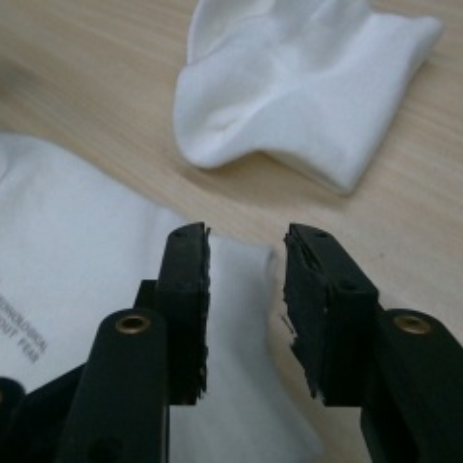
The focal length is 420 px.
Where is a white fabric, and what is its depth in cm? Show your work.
Position in the image: (299, 70)
Endpoints: (186, 66), (399, 104)
Apparent span = sqrt((399 - 186)^2 + (104 - 66)^2) = 216 px
Real span: about 7.8 cm
Distance = focal length * real span / apparent span = 420 * 7.8 / 216 = 15.2 cm
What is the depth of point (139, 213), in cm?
15.1
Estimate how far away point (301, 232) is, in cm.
9.1
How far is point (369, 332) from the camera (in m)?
0.07
